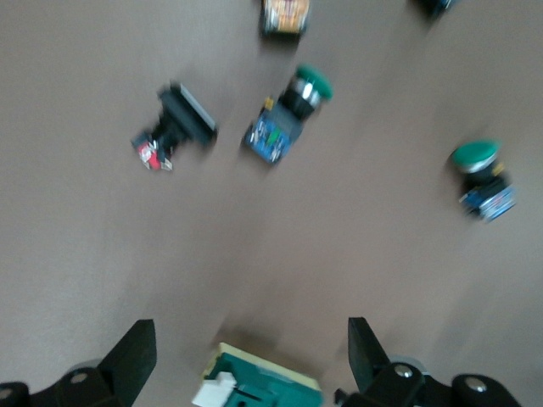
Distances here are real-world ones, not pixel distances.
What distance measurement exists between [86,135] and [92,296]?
139mm

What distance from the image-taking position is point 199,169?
0.930 ft

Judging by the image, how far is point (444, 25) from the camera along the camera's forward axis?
11.98 inches

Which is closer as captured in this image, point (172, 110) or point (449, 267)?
point (172, 110)

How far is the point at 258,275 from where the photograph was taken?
12.51 inches

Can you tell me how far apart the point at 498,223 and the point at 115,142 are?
405mm

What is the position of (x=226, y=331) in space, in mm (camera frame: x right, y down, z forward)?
(-46, 126, 324)

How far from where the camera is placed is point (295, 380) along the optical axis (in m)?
0.339

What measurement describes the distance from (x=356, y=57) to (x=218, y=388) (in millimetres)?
313

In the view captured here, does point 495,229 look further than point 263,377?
Yes

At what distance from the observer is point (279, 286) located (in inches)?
12.82

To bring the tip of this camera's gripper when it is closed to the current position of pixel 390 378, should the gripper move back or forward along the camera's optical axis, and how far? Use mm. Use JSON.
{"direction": "back", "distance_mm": 64}

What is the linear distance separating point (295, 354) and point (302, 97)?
260 millimetres

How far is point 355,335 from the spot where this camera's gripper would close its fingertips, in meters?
0.054

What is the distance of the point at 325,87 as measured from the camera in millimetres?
264

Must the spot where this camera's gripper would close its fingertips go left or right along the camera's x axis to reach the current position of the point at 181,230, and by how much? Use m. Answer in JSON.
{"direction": "left", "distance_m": 0.070}

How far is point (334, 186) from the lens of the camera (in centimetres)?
31.5

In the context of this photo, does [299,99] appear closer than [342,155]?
Yes

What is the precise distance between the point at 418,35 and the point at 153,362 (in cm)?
33.4

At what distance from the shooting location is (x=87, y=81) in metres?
0.250

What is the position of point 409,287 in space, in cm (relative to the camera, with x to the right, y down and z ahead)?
(15.0, 9.2, 36.2)

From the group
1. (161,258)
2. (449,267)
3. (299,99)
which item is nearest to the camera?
(299,99)

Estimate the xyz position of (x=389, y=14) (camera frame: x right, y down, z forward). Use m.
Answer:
(0.103, -0.170, 0.291)

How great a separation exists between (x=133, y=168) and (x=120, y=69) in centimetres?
7.8

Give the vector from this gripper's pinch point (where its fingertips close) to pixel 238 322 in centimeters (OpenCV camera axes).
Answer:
(-2.3, 5.7, 16.0)

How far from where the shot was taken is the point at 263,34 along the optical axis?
10.66 inches

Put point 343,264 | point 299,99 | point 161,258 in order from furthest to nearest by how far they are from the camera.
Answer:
point 343,264, point 161,258, point 299,99
